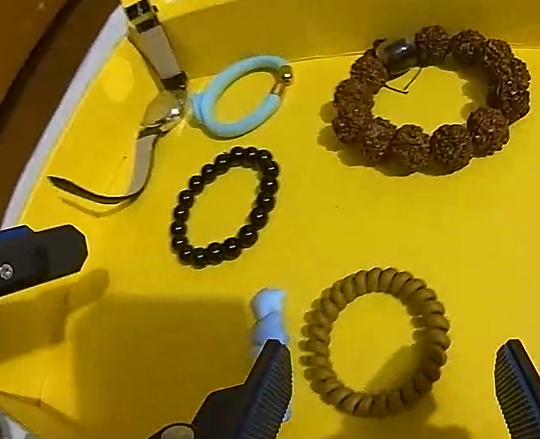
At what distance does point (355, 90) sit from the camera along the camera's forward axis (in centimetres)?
21.5

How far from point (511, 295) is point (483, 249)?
0.022m

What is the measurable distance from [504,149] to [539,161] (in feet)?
0.055

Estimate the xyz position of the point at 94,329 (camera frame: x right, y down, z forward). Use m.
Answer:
(-0.106, 0.061, 0.250)

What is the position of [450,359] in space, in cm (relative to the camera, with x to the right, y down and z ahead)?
(6.3, 5.0, 14.9)

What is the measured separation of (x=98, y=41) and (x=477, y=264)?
466 millimetres

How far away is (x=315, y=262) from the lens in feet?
0.644

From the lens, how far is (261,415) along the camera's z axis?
0.303 feet

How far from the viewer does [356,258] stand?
7.38 inches

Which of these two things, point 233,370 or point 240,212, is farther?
point 240,212

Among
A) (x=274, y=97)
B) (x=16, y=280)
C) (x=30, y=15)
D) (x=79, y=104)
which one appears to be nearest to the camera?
(x=16, y=280)

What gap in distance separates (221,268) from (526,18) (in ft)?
0.652

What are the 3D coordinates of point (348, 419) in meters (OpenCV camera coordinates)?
(0.026, 0.074, 0.156)

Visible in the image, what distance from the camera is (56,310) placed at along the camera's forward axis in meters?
0.272

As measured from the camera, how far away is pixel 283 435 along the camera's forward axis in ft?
0.543

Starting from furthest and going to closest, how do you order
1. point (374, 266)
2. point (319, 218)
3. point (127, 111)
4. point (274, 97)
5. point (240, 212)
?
point (127, 111), point (274, 97), point (240, 212), point (319, 218), point (374, 266)

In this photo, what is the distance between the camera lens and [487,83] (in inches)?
8.00

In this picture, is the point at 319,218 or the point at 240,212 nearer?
the point at 319,218

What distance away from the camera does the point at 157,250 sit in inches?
9.87

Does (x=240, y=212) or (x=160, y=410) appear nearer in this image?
(x=160, y=410)

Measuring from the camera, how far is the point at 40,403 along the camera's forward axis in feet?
0.818

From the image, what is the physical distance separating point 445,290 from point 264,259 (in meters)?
0.084

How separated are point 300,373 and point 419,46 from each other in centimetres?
17.0
